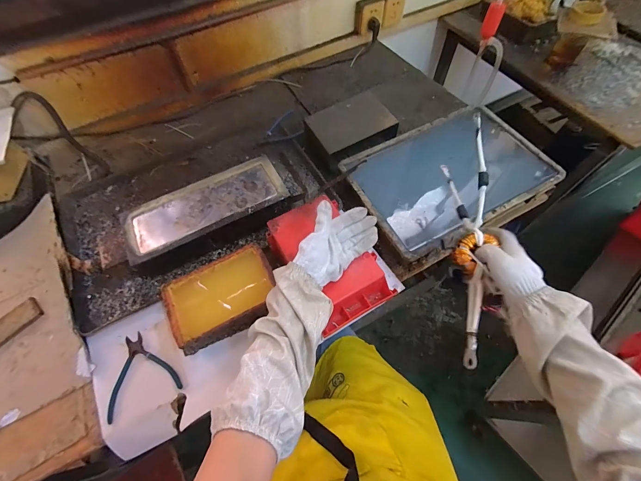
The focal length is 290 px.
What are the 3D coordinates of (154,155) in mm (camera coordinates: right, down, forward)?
(-474, -243, 822)

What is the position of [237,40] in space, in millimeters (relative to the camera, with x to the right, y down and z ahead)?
(-249, -605, 870)

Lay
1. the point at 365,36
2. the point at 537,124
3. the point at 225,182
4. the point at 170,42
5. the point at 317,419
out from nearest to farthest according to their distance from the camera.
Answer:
the point at 317,419
the point at 225,182
the point at 170,42
the point at 365,36
the point at 537,124

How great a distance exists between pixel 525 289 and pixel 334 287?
265 millimetres

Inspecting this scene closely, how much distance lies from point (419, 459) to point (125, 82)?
1.113 m

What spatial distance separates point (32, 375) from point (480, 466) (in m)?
1.389

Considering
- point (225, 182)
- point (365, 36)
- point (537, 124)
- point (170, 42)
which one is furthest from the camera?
point (537, 124)

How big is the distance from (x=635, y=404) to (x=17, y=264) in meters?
1.094

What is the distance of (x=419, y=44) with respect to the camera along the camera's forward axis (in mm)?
1170

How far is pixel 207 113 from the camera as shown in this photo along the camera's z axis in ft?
2.982

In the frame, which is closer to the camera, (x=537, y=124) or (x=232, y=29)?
(x=232, y=29)

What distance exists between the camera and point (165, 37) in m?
0.786

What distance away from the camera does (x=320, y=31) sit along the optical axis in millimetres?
973

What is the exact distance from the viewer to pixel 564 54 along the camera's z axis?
950mm

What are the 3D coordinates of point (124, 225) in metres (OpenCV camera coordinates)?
(-0.404, -0.032, 0.593)

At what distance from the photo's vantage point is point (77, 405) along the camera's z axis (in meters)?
0.538

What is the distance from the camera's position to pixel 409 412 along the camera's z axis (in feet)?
1.640

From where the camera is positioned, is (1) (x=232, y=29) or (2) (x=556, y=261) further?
(2) (x=556, y=261)

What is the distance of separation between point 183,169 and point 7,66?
43.2cm

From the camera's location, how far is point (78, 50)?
0.717 m

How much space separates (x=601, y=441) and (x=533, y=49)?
4.059 ft

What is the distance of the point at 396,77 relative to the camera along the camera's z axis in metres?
0.951

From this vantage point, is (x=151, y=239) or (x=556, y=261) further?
(x=556, y=261)
